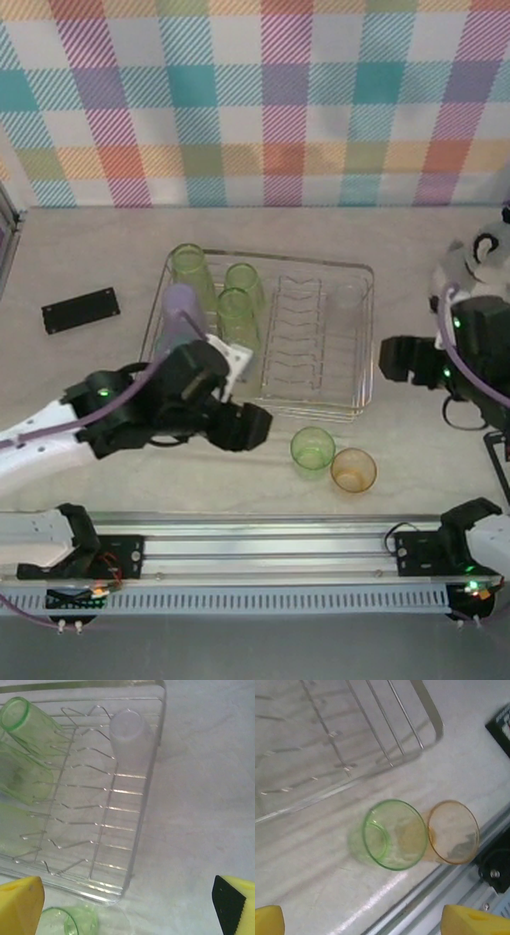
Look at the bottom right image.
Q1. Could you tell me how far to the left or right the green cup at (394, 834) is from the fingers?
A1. 4.6 cm right

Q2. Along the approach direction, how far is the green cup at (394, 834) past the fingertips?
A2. 22.1 cm

